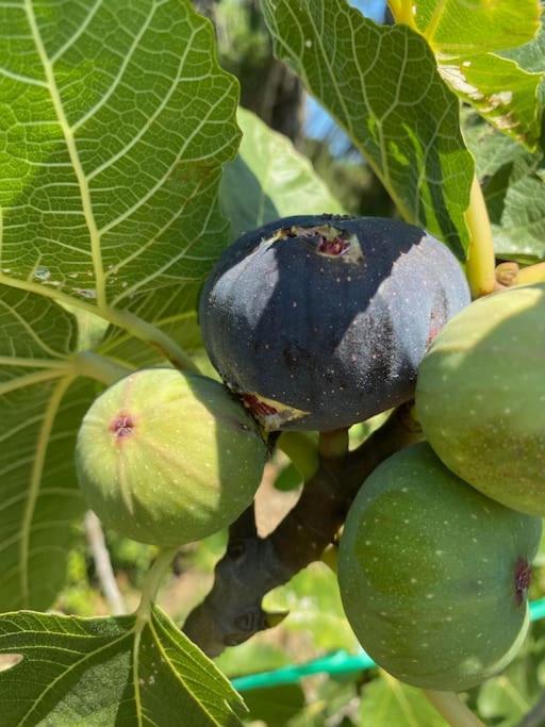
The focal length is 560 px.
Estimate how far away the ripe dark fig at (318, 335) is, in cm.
10.6
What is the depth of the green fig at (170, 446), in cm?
11.2
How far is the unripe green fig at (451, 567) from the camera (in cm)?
10.6
